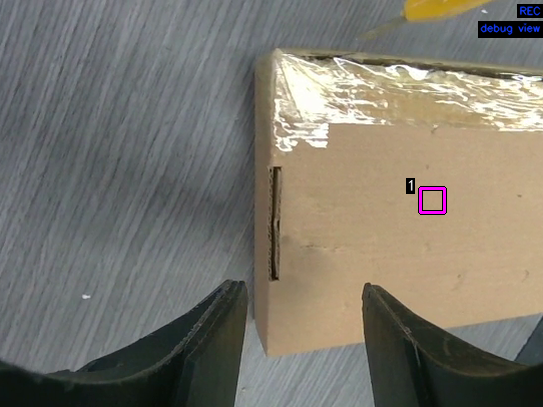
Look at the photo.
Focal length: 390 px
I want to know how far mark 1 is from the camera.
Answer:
18.6 centimetres
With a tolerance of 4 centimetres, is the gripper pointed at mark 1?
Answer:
No
